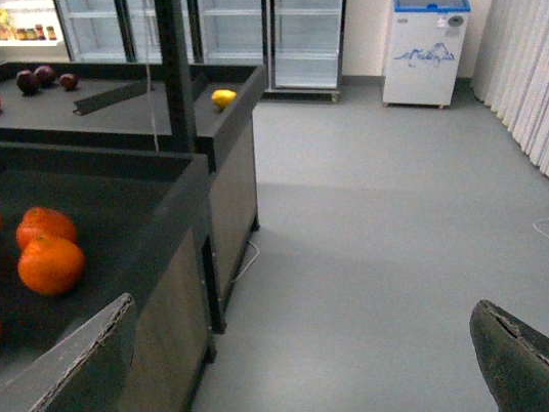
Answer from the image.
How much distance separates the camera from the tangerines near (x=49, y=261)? About 64.6 centimeters from the camera.
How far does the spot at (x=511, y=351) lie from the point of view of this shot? 8.4 centimeters or so.
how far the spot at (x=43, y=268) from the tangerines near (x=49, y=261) About 1.3 centimeters, straight-line.
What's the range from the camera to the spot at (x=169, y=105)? About 93.8 centimeters.
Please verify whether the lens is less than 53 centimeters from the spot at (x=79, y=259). no
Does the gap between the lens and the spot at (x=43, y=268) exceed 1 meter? no
